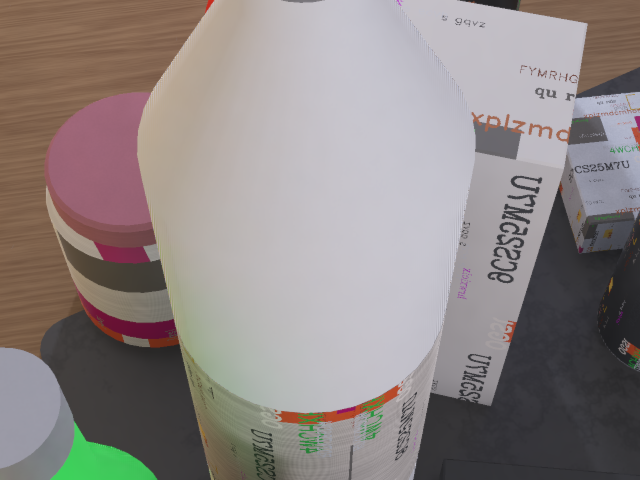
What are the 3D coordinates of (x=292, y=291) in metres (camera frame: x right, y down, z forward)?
(-0.007, 0.013, 0.270)

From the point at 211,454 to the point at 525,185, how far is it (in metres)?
0.153

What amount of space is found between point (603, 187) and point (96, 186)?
24.2 cm

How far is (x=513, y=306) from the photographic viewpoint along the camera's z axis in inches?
16.68

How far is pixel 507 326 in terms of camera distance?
437mm

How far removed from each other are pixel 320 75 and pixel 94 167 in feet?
0.746

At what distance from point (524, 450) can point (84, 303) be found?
20.8cm

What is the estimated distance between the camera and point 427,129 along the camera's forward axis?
0.263 meters

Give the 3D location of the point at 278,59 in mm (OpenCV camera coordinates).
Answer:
(-9, -39, 239)

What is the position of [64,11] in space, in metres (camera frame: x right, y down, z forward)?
(-0.146, -0.131, 0.635)

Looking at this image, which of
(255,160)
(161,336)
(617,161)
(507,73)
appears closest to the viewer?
(255,160)

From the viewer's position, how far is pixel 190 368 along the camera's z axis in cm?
35.4

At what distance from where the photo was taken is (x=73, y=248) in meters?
0.454

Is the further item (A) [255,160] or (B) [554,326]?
(B) [554,326]

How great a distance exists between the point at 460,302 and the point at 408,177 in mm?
177

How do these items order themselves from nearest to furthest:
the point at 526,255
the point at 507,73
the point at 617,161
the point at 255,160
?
the point at 255,160 → the point at 507,73 → the point at 526,255 → the point at 617,161

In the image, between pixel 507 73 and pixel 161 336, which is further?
pixel 161 336

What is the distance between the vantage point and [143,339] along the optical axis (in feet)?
1.650

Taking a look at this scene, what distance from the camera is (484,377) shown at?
0.478m

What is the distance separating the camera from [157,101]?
27.9 cm

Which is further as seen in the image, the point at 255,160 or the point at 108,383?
the point at 108,383

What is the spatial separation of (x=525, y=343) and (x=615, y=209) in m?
0.077

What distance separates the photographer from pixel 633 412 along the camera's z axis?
0.498 metres
